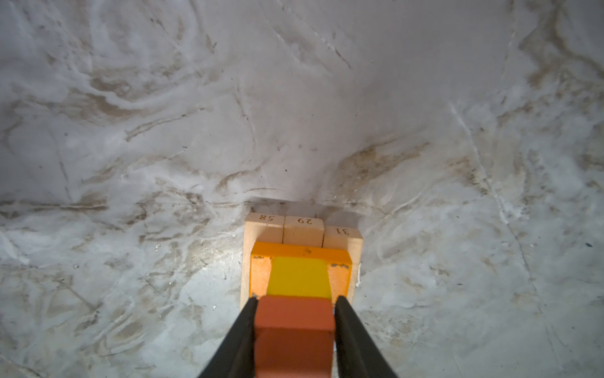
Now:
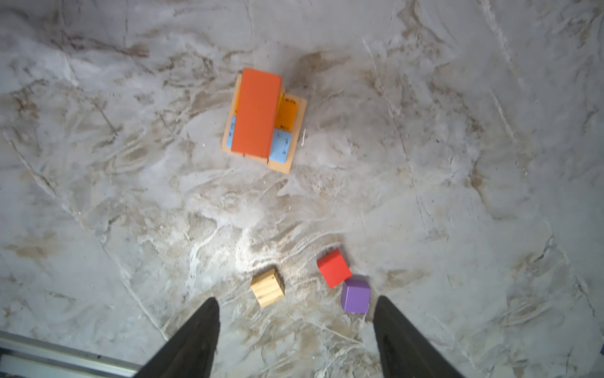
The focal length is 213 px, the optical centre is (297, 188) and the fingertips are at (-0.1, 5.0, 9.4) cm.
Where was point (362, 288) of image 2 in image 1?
out of view
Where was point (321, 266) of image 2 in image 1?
out of view
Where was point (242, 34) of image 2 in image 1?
[239, 145]
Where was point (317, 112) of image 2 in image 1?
[378, 237]
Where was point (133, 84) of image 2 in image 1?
[99, 248]
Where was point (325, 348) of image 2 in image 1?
out of view
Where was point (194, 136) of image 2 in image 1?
[199, 299]
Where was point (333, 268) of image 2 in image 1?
out of view
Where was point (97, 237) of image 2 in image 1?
out of view
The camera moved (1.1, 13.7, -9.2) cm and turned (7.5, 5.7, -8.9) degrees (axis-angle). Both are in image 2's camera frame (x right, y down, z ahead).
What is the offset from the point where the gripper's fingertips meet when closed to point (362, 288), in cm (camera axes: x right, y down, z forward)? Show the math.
Same point in image 1: out of view, so can't triangulate
Estimated depth ≈ 25.0 cm
Right of the camera ≈ 7.7 cm
Down from the camera ≈ 11.0 cm
Offset = (right, down, depth) - fingertips = (7.7, 11.0, 25.0) - (-0.1, 5.0, 9.4) = (7.8, 6.0, 15.6) cm
Between the fingers? no
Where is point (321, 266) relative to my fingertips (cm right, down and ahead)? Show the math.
Same point in image 1: out of view, so can't triangulate
Estimated depth ≈ 24.4 cm
Right of the camera ≈ 2.8 cm
Down from the camera ≈ 8.3 cm
Offset = (right, down, depth) - fingertips = (2.8, 8.3, 24.4) - (-0.1, 5.0, 9.4) = (2.9, 3.3, 15.0) cm
Between the fingers? no
